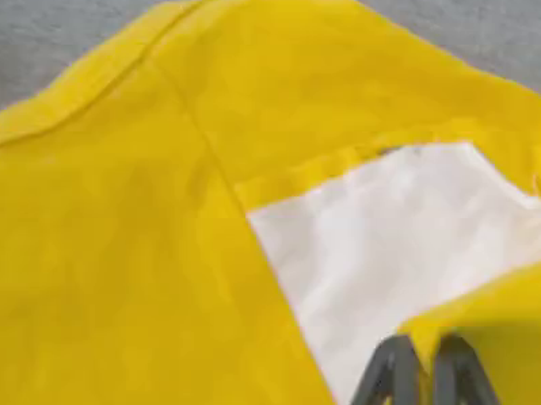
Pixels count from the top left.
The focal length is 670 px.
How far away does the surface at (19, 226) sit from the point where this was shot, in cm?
14.0
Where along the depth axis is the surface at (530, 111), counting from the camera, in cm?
13.9
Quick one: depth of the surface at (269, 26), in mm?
149
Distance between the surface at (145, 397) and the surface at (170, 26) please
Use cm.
7.8
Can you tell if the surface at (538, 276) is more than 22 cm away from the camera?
no
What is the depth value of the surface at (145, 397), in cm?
12.8
